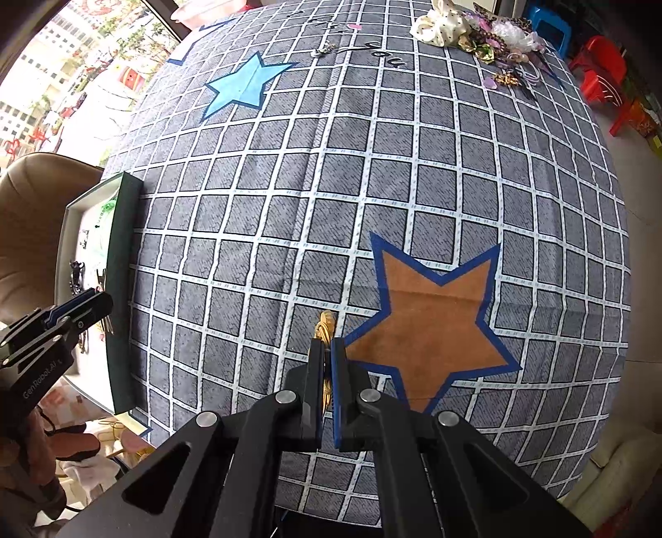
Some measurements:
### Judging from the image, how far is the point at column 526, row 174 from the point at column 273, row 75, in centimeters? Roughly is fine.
29 cm

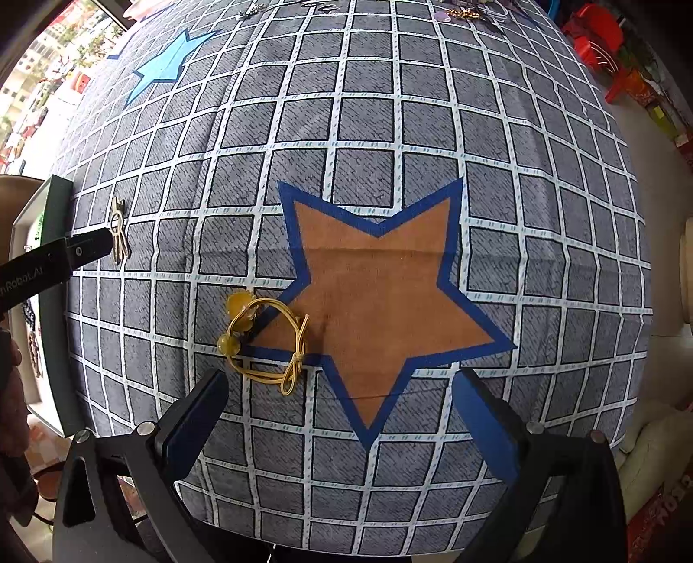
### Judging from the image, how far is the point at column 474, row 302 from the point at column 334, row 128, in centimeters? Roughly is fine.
14 cm

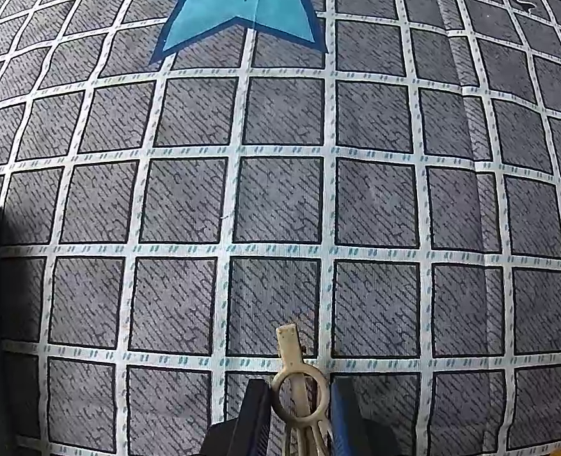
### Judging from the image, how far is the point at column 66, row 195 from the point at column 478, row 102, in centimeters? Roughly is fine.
20 cm

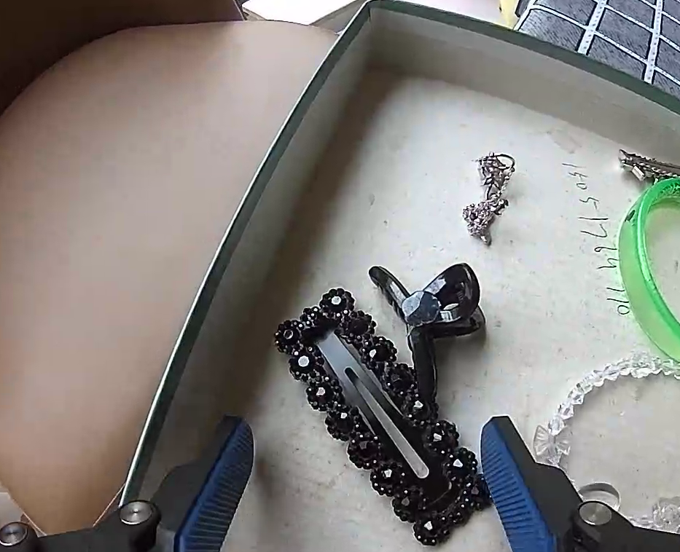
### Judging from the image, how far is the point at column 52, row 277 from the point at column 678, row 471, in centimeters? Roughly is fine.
40 cm

